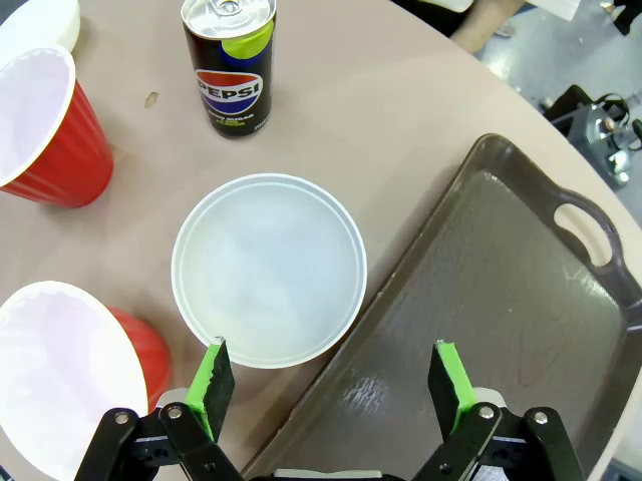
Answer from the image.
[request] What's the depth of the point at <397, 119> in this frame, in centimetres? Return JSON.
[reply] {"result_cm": 28.3}
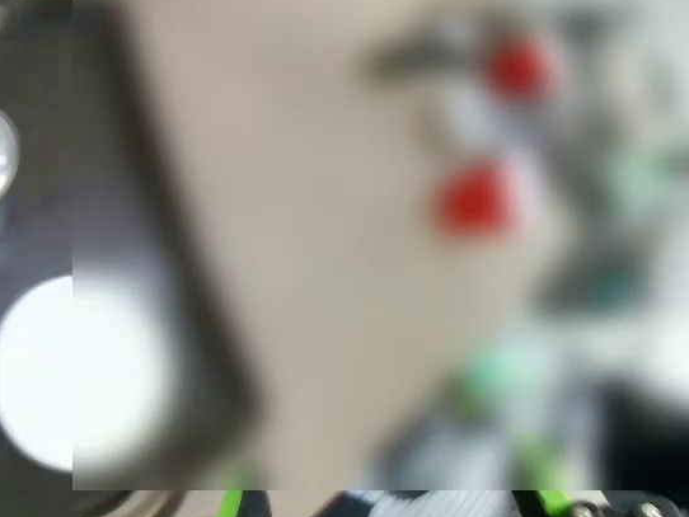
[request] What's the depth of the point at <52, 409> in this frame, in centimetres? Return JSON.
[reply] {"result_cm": 21.5}
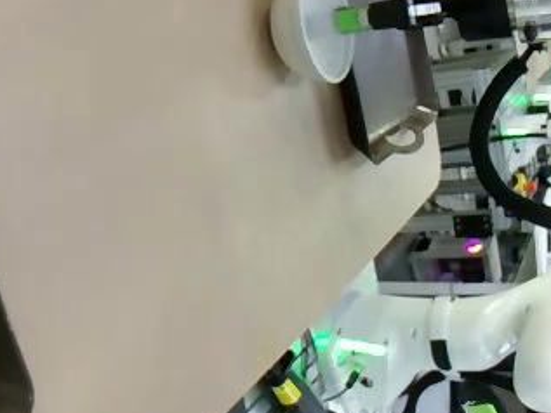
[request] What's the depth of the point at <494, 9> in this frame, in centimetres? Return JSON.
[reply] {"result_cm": 52.8}
